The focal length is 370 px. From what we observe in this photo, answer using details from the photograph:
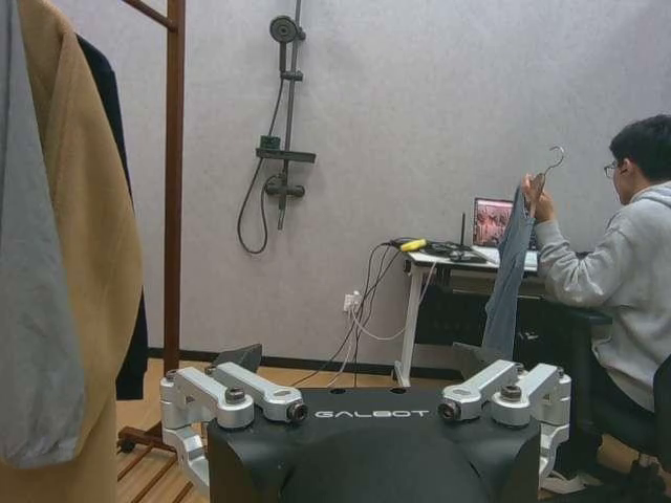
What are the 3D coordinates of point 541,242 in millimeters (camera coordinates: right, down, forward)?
(700, -37, 1181)

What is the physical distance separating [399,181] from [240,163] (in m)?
0.81

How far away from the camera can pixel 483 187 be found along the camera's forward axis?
1.89 meters

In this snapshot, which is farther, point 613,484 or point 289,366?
point 289,366

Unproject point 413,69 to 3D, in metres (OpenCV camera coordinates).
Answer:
(0.434, -0.907, 1.794)

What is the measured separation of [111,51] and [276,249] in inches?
48.62

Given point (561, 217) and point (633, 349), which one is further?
point (561, 217)

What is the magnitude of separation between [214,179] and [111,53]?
75.4cm

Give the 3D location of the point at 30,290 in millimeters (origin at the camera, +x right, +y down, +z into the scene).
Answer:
(-362, 45, 446)

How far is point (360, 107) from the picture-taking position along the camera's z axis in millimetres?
1818

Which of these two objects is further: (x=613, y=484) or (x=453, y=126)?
(x=453, y=126)

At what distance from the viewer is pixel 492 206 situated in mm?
1739

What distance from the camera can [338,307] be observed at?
78.15 inches

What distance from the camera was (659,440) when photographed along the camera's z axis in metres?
0.97

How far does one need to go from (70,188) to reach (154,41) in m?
1.62

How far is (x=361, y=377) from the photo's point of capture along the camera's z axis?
1.99 metres

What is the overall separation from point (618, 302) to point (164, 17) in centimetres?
154.0

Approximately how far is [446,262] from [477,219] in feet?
1.30

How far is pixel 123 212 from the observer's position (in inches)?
21.45

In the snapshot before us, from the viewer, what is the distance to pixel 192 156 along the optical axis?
72.28 inches

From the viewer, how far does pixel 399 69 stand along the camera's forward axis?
1.79 m
